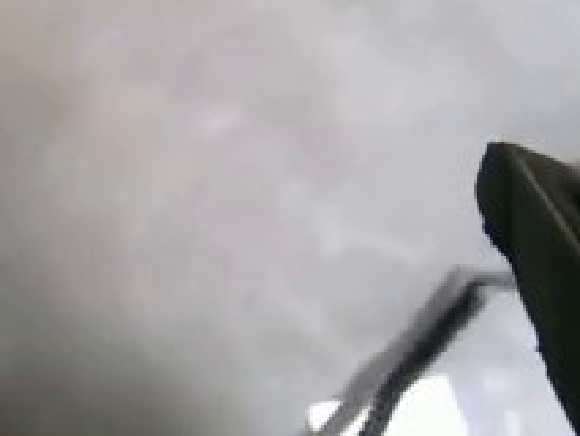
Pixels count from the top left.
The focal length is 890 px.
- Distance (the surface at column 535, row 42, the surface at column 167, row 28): 30 cm
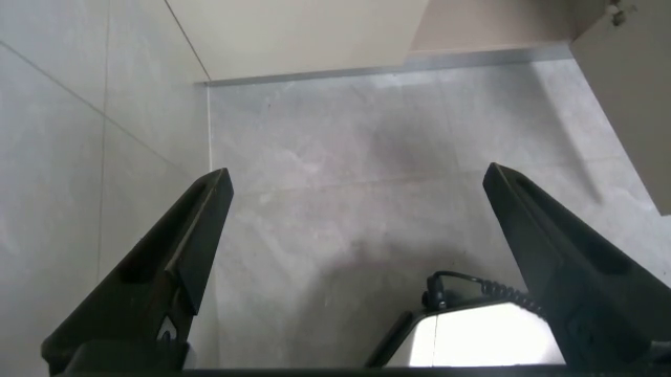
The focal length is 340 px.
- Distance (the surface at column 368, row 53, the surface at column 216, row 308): 59 cm
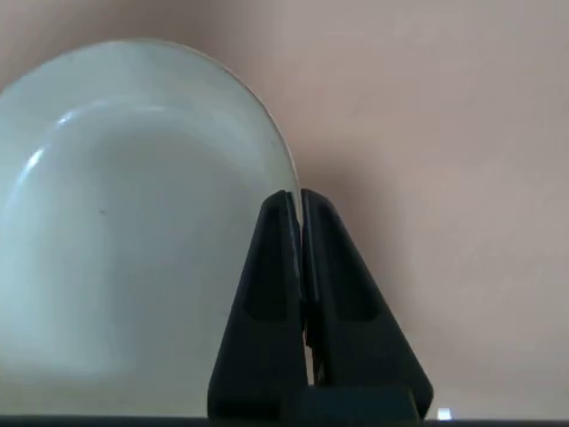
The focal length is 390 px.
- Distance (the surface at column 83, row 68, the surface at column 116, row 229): 6 cm
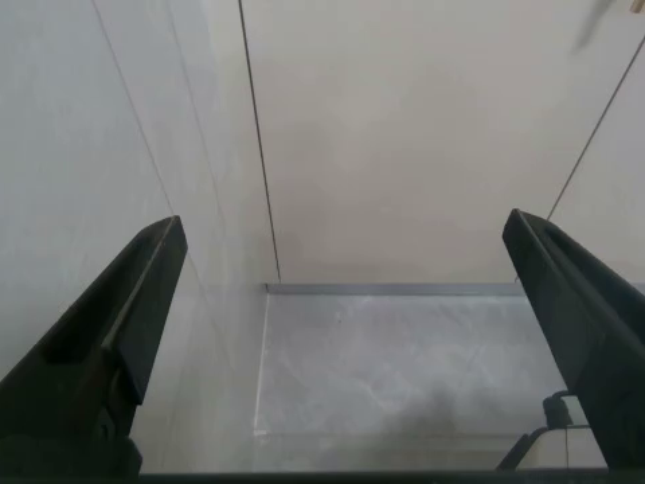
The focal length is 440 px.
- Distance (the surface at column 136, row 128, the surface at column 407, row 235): 46 cm
